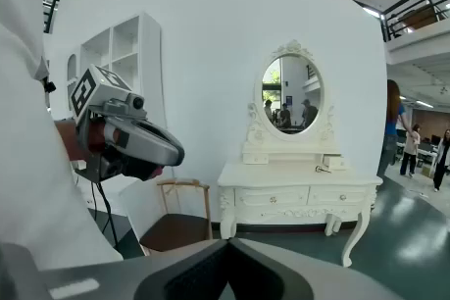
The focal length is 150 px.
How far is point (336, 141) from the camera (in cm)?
104.8
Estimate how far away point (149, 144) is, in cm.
13.8
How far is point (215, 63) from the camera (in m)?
1.018
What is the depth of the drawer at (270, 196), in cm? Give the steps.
Real size ≈ 40.9 cm
Edge pixels: (235, 197), (307, 195)
Apparent size = √((307 - 235)² + (197 - 195)²) = 72 px
Distance = focal length × real size / apparent size = 150 × 40.9 / 72 = 85.2 cm
